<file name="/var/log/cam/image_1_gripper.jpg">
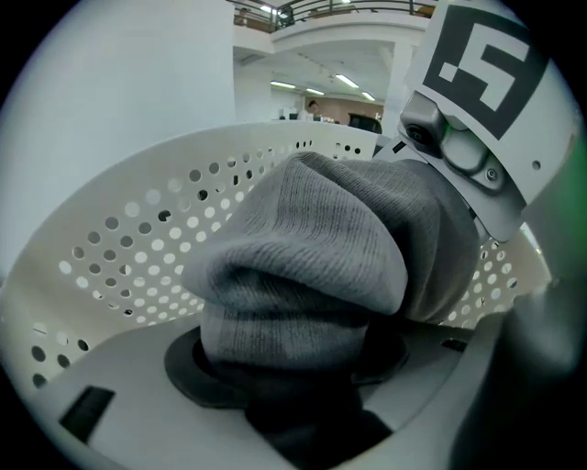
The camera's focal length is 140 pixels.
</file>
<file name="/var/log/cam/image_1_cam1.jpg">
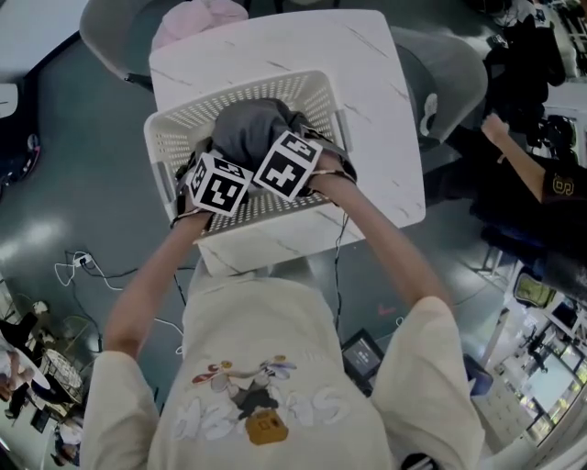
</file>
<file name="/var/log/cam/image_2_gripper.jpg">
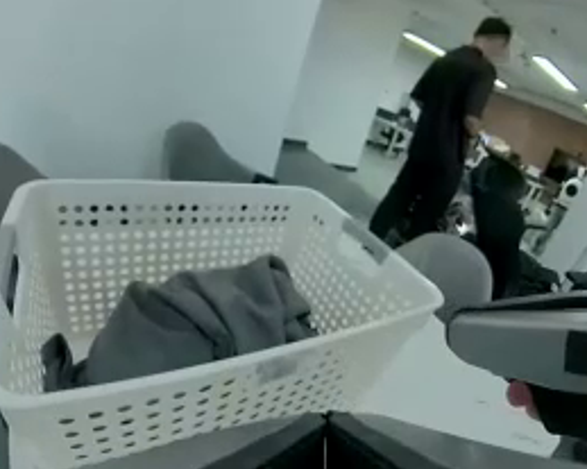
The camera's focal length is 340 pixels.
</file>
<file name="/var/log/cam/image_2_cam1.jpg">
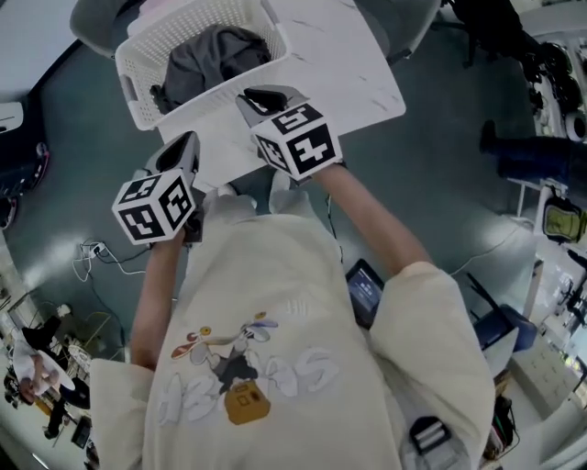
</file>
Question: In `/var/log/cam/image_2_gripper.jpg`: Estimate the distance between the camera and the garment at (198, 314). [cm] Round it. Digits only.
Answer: 28

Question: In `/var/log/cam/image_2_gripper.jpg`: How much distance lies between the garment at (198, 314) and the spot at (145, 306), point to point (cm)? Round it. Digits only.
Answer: 6

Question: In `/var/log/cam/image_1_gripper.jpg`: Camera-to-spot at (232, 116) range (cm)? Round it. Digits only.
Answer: 90

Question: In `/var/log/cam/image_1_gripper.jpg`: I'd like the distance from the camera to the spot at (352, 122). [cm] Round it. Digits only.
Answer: 92

